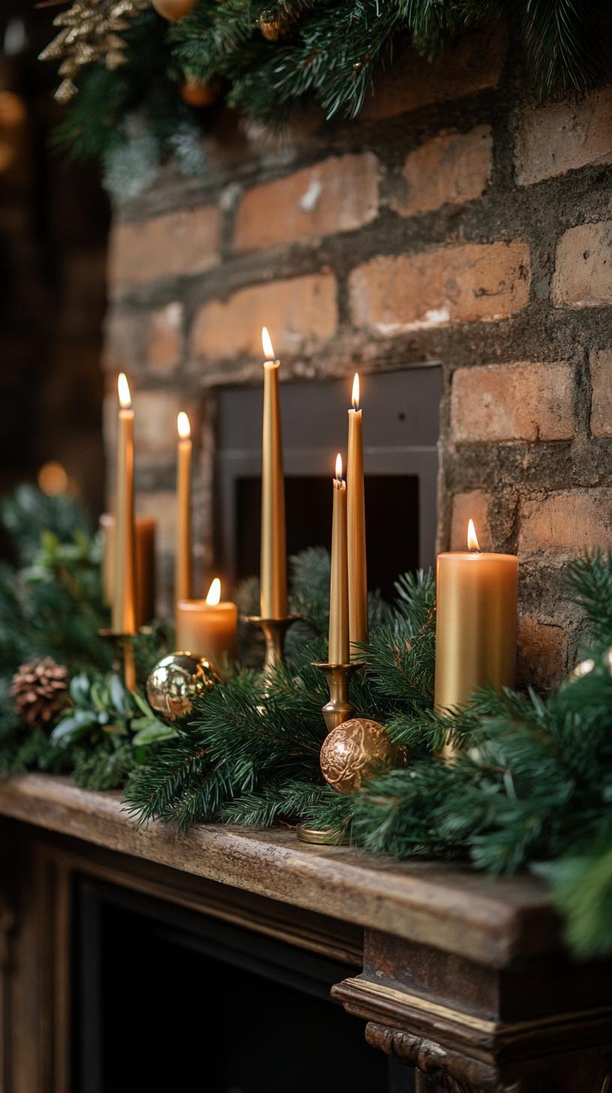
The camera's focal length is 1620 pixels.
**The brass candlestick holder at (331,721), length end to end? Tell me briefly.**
0.5 feet or so.

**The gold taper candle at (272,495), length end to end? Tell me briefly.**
0.9 feet or so.

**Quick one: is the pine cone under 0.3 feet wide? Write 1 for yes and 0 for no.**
1

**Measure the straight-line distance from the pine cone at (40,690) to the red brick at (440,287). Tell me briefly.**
Approximately 1.9 feet.

